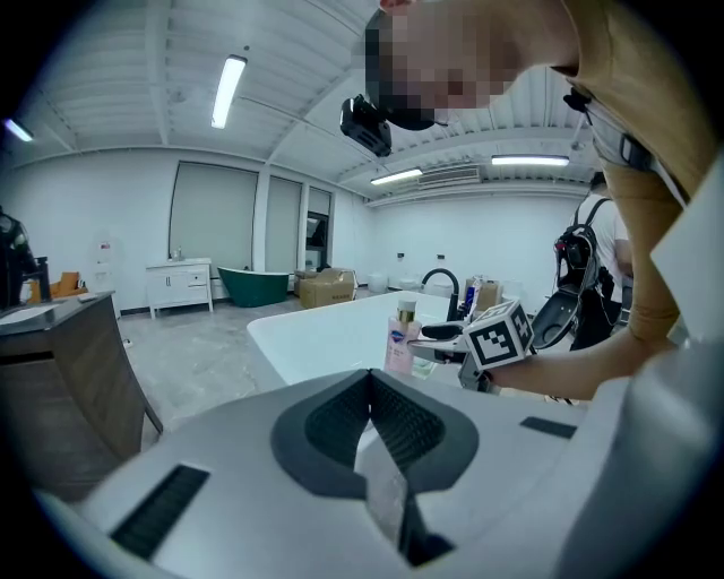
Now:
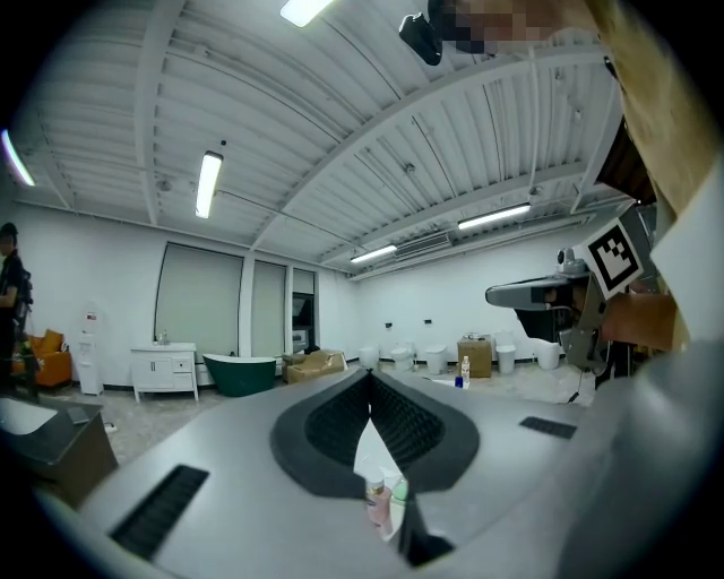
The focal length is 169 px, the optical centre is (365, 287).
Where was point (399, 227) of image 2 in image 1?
[429, 150]
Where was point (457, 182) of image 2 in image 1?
[498, 115]
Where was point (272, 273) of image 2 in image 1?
[287, 189]
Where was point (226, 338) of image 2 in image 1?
[240, 253]
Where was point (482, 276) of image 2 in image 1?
[509, 221]
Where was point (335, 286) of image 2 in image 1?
[351, 210]
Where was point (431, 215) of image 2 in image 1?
[465, 142]
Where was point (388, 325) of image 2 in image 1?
[400, 255]
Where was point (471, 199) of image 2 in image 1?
[509, 135]
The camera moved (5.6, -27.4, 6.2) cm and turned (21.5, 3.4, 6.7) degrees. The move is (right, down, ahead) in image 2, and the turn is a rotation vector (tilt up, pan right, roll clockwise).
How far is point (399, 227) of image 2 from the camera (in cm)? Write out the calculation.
Same point in image 1: (429, 150)
Lens distortion: too large to triangulate
Depth by eye ≈ 286.1 cm
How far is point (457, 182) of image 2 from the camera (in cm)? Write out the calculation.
Same point in image 1: (498, 115)
Lens distortion: too large to triangulate
Depth by eye ≈ 199.1 cm
